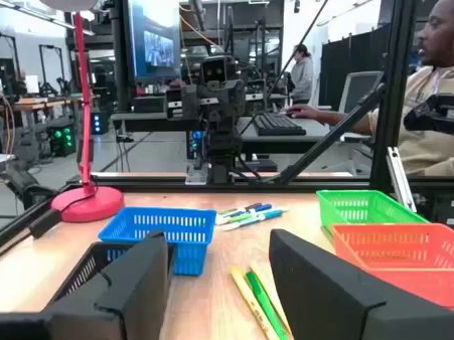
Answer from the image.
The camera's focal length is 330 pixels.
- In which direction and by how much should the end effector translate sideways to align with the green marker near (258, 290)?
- Estimate: 7.7 cm right.
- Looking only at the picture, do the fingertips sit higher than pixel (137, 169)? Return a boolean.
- False.
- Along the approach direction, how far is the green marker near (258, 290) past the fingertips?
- Around 23.3 cm forward.
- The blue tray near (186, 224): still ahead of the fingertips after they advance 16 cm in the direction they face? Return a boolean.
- True
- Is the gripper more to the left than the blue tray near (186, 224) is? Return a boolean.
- False
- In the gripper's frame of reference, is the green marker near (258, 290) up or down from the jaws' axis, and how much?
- The gripper should go 20.1 cm down.
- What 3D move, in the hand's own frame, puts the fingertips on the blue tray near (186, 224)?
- Move the gripper 1.0 cm left, 18.5 cm down and 37.4 cm forward.
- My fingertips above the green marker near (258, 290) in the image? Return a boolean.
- True.
